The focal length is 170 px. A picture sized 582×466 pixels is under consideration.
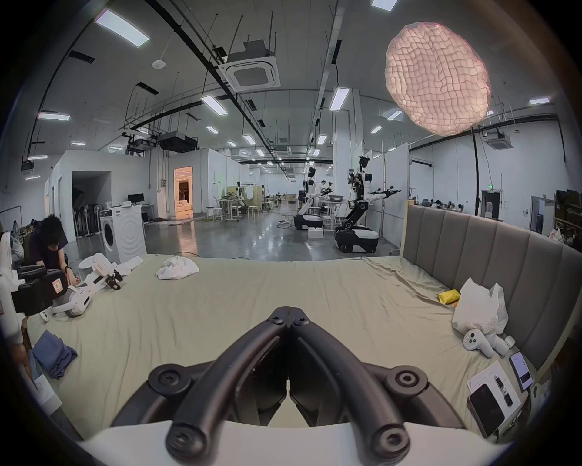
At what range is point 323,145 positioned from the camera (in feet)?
21.94

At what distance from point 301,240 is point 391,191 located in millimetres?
1854

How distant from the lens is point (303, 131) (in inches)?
268.90

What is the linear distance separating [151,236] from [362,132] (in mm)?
7414

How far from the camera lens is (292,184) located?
23.140 feet

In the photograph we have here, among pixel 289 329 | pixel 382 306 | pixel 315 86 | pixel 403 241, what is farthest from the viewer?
pixel 315 86

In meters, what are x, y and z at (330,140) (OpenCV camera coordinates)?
(1.601, -3.827, 6.287)

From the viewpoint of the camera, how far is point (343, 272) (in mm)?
846

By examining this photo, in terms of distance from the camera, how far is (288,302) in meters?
0.61

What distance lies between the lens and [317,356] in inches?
2.41

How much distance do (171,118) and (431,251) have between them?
8382mm

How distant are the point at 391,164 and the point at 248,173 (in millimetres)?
5816

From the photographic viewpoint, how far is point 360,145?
340.7 centimetres

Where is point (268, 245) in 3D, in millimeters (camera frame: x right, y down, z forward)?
(-408, 221, 3094)

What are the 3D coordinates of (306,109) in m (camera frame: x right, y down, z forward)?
(0.603, -4.827, 5.609)

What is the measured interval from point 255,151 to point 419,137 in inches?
297.05

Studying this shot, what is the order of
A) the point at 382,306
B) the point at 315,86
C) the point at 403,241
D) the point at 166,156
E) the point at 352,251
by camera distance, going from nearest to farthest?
the point at 382,306 < the point at 403,241 < the point at 352,251 < the point at 315,86 < the point at 166,156

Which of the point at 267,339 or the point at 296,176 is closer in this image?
the point at 267,339

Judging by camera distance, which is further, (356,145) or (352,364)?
(356,145)

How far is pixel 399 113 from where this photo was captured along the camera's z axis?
4962mm

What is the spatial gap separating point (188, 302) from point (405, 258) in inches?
48.11

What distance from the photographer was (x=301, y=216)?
4117mm

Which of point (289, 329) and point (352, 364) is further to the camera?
point (289, 329)
